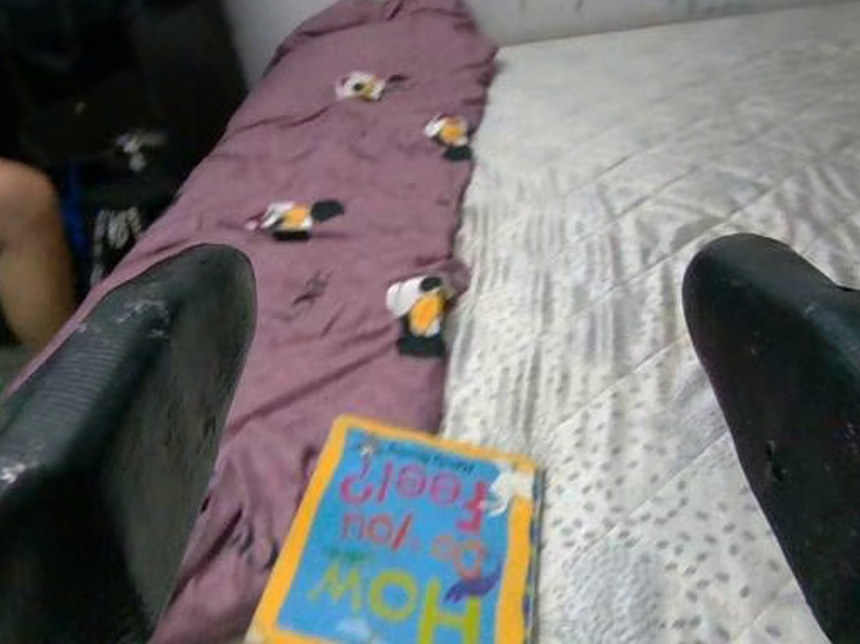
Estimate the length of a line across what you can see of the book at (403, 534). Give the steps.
Physical size ≈ 16.6 cm
Endpoints: (291, 530), (536, 539)
Size in the image = √((536 - 291)² + (539 - 530)²) = 245 px
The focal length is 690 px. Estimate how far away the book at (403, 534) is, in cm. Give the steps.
Depth = focal length · physical size / size in the image = 690 · 16.6 / 245 = 46.8 cm
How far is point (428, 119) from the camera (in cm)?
108.4
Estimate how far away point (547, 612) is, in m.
0.432
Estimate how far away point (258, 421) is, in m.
0.594
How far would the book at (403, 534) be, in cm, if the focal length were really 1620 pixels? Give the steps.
Depth = focal length · physical size / size in the image = 1620 · 16.6 / 245 = 109.8 cm
